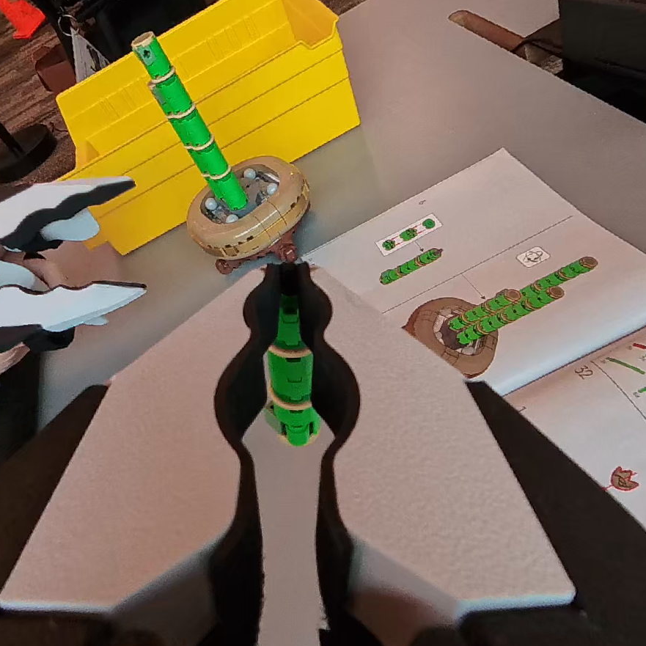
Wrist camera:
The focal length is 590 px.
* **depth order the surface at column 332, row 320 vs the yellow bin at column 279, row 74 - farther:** the yellow bin at column 279, row 74
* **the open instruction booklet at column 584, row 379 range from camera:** 309 mm
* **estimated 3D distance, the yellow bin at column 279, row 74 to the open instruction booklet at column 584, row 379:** 349 mm
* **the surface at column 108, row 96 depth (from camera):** 653 mm
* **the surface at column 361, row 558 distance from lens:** 70 mm
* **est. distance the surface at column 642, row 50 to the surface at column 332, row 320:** 440 mm
